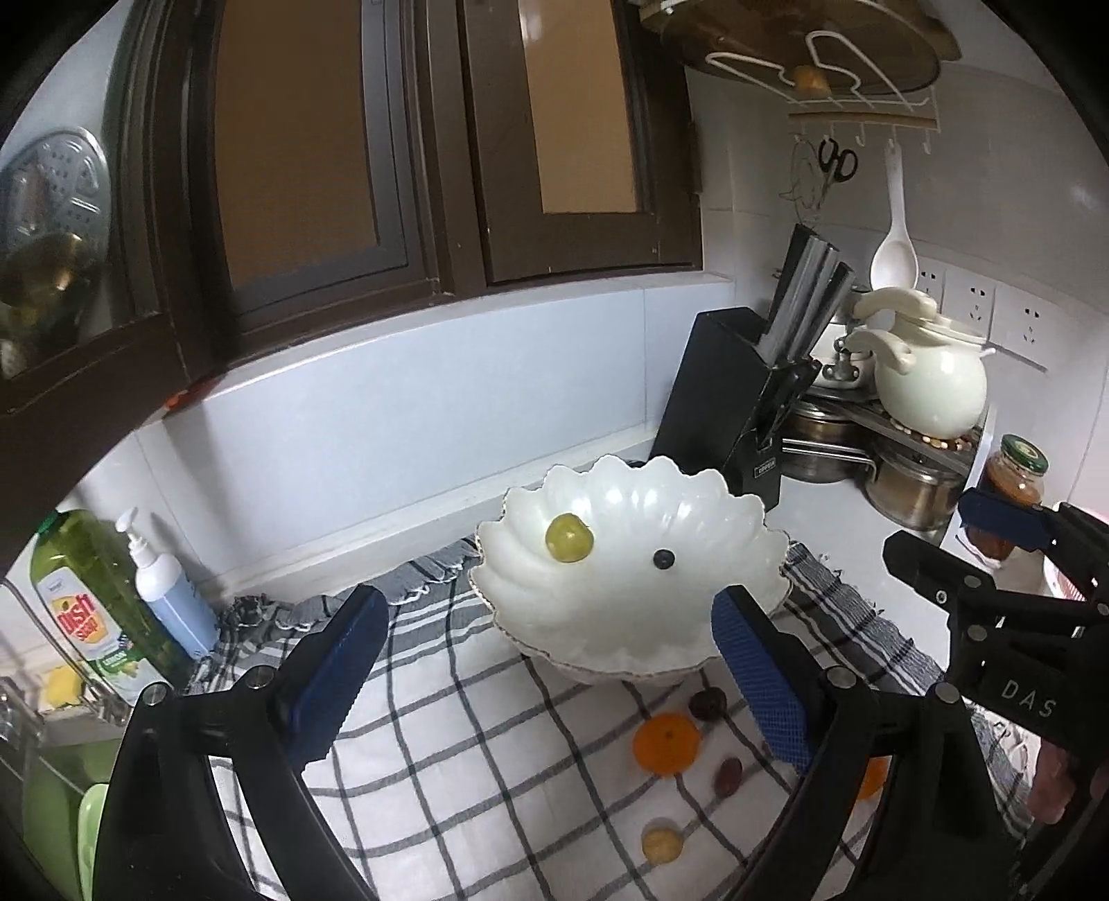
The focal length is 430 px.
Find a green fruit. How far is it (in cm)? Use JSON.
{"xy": [568, 539], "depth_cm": 41.5}
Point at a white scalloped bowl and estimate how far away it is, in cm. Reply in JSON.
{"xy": [693, 506], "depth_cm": 44.5}
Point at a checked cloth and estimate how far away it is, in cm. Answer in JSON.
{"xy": [485, 749], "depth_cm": 27.0}
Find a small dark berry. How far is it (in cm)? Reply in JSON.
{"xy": [664, 558], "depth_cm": 40.8}
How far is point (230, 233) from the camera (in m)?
0.34
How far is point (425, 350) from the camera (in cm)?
39.3
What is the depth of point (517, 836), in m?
0.21
